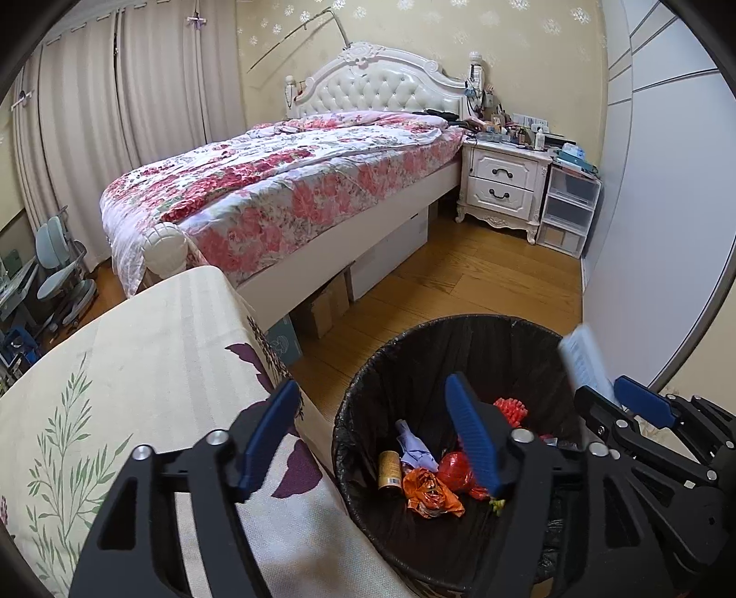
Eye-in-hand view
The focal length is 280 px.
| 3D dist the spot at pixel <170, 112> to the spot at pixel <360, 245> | 257.0 cm |
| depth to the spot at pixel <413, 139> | 109.2 cm |
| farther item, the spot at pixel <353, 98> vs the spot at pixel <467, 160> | The spot at pixel <353, 98> |
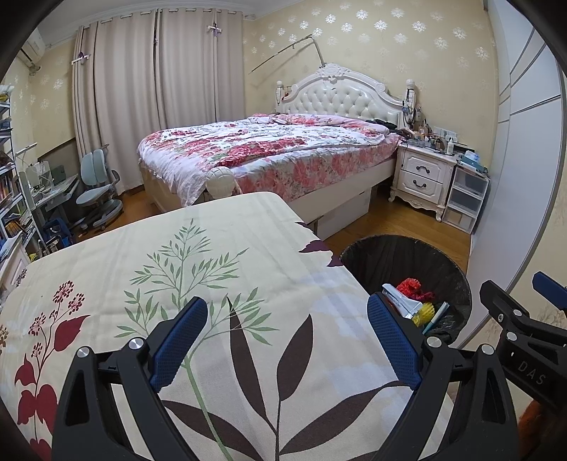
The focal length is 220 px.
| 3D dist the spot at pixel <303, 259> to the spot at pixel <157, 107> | 293.4 cm |
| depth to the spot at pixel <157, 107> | 204.1 cm |
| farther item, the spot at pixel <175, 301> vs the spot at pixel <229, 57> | The spot at pixel <229, 57> |
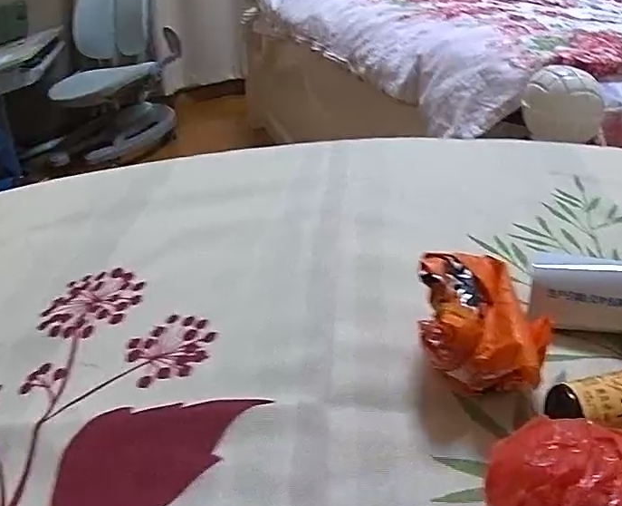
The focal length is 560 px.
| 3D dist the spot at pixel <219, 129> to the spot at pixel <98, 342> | 225.7 cm |
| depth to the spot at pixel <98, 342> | 23.5 cm |
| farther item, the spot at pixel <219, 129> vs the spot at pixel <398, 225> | The spot at pixel <219, 129> |
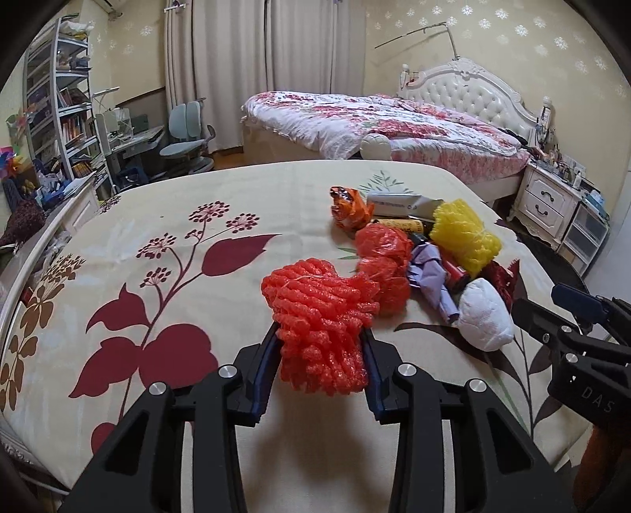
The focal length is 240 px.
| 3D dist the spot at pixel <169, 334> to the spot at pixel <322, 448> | 13.7 cm |
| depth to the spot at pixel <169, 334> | 15.8 cm |
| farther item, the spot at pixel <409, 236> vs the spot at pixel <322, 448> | The spot at pixel <409, 236> |
